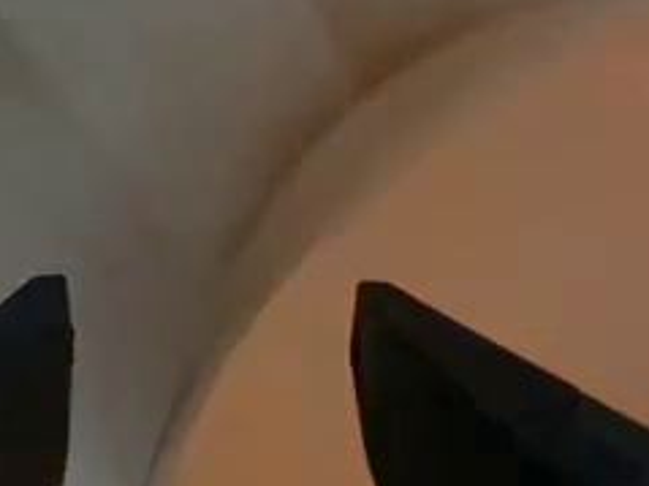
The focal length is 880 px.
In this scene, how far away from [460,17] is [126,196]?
68mm

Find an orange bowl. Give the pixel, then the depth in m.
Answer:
[563, 270], 0.197 m

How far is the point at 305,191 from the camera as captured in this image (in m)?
0.168

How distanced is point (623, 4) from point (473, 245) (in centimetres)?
5.4

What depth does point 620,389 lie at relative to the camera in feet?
0.709

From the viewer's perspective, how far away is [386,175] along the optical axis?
166 mm

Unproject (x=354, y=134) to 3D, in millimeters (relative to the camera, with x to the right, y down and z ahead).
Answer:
(5, -20, 165)

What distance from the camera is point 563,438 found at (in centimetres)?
7.2

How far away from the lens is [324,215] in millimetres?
168

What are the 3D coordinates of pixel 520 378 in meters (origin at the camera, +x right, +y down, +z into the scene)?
(0.016, 0.011, 0.082)

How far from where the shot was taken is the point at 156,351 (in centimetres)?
18.0

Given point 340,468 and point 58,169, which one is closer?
point 58,169

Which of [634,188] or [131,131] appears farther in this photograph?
[634,188]

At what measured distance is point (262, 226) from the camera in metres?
0.171

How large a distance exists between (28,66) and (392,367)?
85mm

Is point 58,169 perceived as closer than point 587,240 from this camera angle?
Yes

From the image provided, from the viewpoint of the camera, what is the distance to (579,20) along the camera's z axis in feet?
0.539

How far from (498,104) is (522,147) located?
0.47 inches
